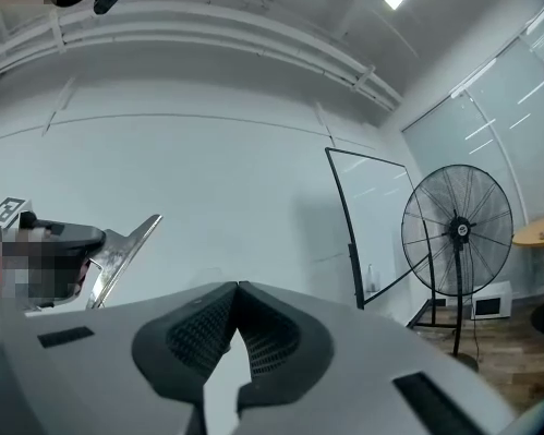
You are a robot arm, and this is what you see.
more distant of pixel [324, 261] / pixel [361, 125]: Pixel [361, 125].
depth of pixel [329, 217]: 49 inches.
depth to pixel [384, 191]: 46 inches.
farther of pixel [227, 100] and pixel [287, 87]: Pixel [287, 87].
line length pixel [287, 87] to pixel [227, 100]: 33 inches.
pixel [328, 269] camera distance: 45 inches.
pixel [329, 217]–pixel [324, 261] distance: 13 inches.
